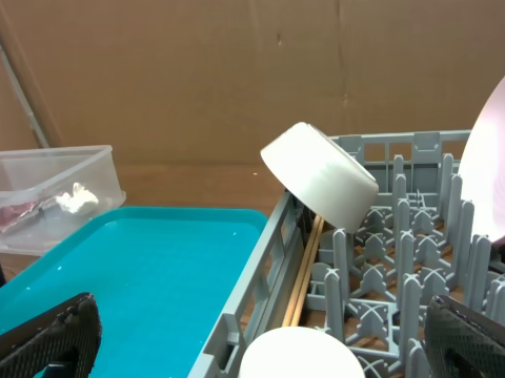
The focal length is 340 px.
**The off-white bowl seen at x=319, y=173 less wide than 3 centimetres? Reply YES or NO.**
NO.

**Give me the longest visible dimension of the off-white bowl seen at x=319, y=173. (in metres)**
Somewhere around 0.103 metres.

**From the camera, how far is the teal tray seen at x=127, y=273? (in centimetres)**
43.0 centimetres, roughly.

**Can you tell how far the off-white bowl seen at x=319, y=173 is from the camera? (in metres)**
Maybe 0.273 metres.

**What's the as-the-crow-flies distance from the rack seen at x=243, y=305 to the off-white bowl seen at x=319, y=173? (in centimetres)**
Roughly 11.6 centimetres.

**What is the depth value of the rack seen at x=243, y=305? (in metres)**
The depth is 0.226 metres.

